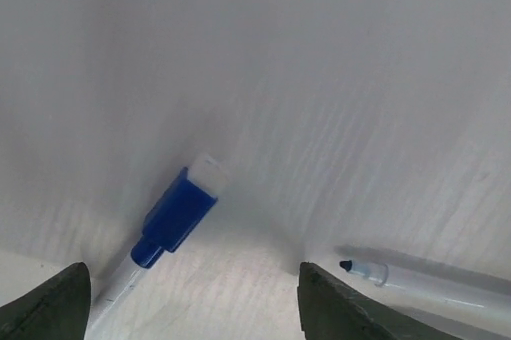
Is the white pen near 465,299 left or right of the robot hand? For the white pen near 465,299, it's right.
